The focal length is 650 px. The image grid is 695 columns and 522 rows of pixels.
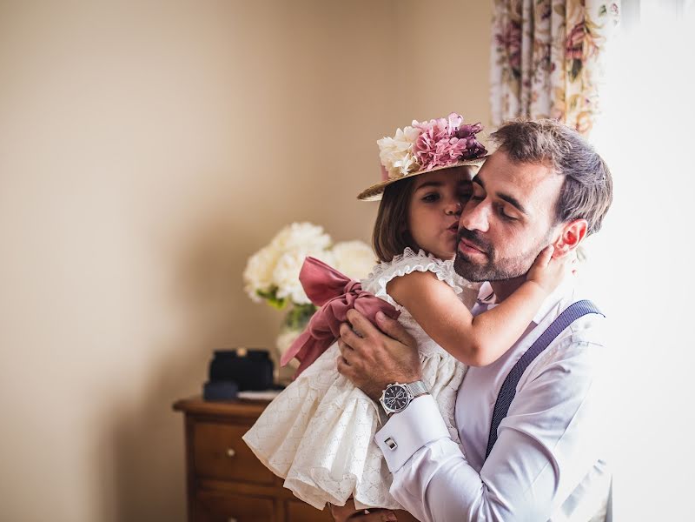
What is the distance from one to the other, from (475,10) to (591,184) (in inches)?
73.4

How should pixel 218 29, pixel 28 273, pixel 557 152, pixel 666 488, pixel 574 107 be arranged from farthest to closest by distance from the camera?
pixel 218 29
pixel 28 273
pixel 574 107
pixel 666 488
pixel 557 152

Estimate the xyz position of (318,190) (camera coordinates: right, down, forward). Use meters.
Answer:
(-0.16, -0.39, 3.57)

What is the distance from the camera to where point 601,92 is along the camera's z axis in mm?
2174

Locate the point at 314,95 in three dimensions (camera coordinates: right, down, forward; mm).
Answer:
(-184, -907, 3551)

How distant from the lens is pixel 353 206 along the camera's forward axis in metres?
3.61

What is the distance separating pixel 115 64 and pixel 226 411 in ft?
5.51

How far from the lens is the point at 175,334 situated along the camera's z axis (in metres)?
3.17

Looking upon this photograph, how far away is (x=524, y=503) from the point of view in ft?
4.14

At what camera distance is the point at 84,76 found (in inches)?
115

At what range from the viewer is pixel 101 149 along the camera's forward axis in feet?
9.73

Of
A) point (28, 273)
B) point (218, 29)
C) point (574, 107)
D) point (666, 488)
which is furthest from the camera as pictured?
point (218, 29)

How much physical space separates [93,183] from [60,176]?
0.14m

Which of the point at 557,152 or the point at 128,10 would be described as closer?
the point at 557,152

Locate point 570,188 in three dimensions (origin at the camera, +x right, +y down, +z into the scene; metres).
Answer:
(0.50, -0.16, 1.46)

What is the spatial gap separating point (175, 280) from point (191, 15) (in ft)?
4.37

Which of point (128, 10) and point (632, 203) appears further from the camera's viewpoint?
point (128, 10)

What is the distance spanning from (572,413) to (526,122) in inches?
25.7

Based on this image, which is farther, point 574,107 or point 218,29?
point 218,29

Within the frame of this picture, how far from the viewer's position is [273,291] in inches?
117

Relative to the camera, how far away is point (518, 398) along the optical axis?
1.34m

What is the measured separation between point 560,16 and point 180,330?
2.17 meters

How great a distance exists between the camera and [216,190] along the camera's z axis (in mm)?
3288
